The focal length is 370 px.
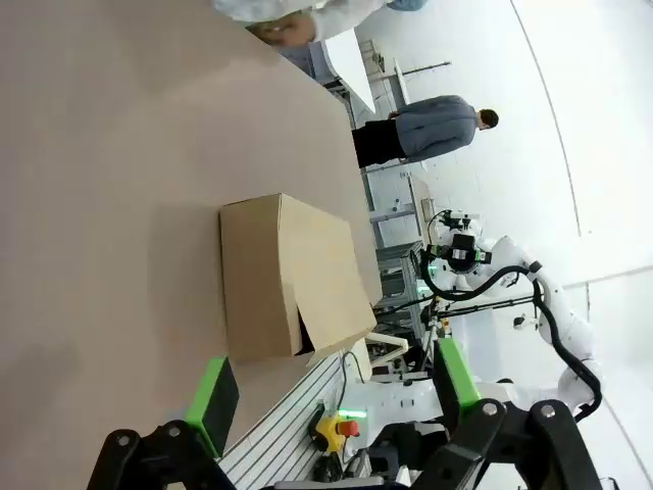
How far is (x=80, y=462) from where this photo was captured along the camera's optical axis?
0.654ft

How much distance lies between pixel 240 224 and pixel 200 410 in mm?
328

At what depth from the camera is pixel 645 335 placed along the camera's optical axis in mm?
3072

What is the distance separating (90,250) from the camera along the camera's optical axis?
0.844ft

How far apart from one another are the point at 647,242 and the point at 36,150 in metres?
4.744

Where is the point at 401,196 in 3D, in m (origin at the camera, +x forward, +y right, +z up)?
(4.030, 0.794, 0.604)

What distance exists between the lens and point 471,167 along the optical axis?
3870 millimetres

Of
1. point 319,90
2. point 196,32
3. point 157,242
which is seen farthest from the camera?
point 319,90

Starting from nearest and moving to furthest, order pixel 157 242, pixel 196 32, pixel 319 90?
pixel 157 242
pixel 196 32
pixel 319 90

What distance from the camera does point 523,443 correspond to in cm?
8.8

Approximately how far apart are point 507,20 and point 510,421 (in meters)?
4.866

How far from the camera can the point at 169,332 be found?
328mm

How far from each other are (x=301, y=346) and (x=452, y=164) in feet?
12.988

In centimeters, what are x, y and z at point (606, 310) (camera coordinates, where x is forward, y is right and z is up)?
(332.8, 313.5, -68.0)

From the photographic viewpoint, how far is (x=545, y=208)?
3.592 meters

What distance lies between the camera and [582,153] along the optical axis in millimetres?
3352

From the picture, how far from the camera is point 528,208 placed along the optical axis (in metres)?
3.676

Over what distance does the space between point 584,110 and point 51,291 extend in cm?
462.5

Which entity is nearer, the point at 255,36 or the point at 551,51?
the point at 255,36

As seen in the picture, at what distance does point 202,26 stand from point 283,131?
24.4 centimetres

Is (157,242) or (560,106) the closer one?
(157,242)

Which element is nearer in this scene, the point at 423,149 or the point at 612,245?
the point at 423,149

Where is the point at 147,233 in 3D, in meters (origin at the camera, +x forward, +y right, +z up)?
(0.323, -0.174, 0.017)
